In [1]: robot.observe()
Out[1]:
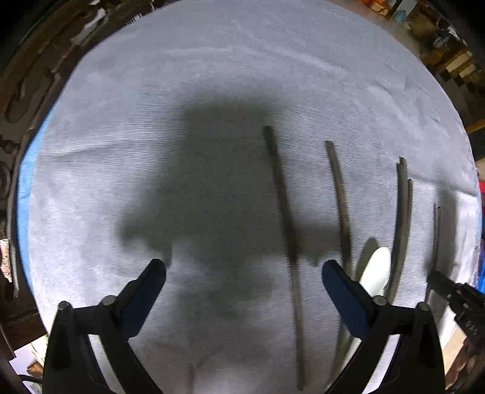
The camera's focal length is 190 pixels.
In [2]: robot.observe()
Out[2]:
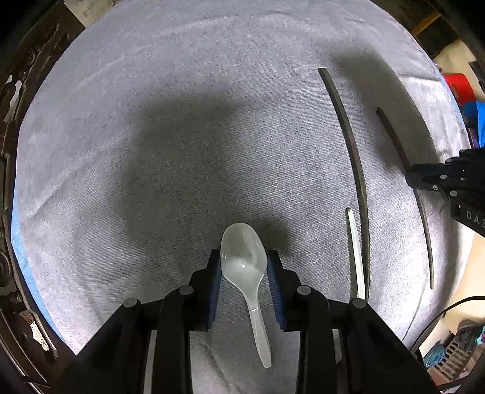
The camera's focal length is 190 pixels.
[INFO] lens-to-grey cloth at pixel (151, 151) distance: 11.9 centimetres
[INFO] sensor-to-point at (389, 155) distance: 12.5 centimetres
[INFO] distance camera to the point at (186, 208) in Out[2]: 12.1 centimetres
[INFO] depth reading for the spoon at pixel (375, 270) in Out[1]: 13.0 centimetres
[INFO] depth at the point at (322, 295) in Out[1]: 12.9 centimetres
